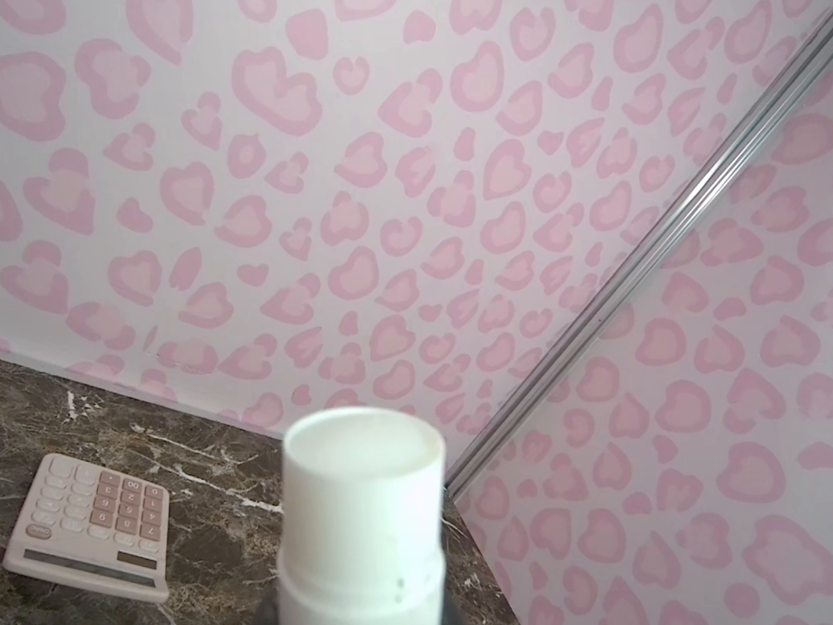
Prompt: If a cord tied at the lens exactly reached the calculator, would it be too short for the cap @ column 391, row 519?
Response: No

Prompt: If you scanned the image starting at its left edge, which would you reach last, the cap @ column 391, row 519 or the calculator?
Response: The cap

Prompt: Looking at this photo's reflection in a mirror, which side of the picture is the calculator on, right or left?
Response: Right

